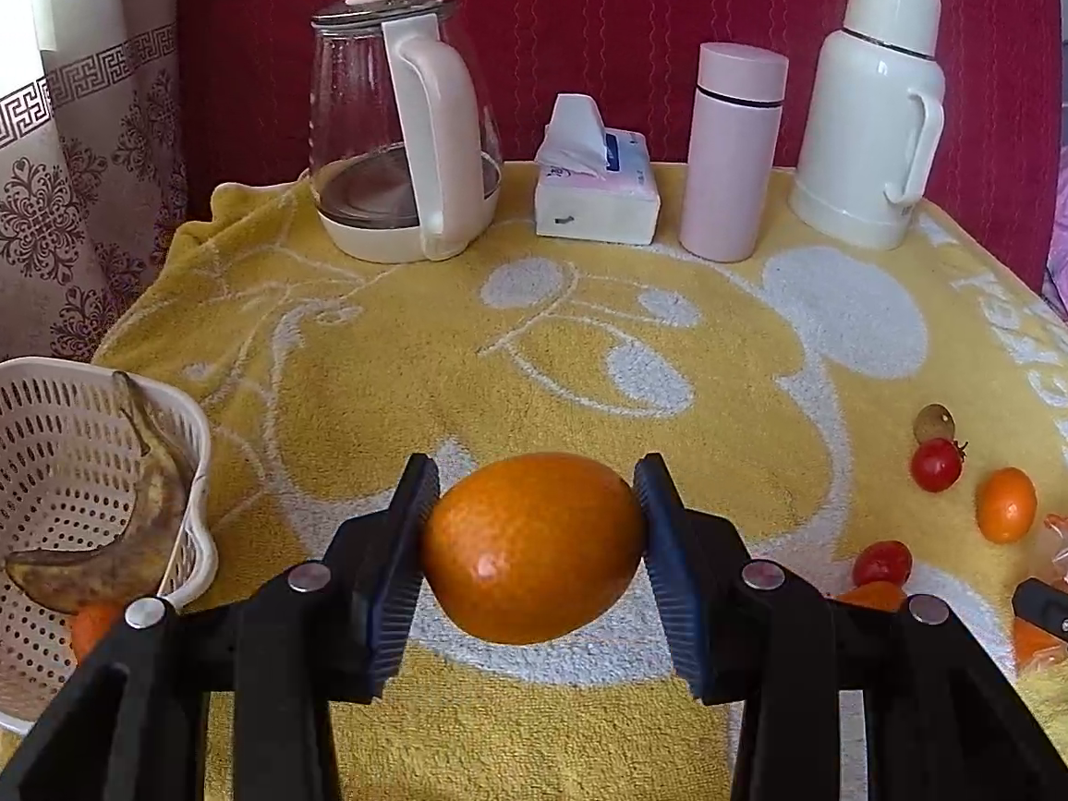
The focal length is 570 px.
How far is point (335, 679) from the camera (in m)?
0.063
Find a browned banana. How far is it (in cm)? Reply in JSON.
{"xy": [151, 526], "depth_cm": 18.4}
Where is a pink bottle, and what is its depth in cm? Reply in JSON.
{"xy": [729, 151], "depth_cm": 37.0}
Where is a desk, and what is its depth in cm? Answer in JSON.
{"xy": [722, 783], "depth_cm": 14.6}
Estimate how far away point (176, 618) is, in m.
0.065
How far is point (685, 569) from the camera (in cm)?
7.9
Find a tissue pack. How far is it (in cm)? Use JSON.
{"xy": [595, 184], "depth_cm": 41.1}
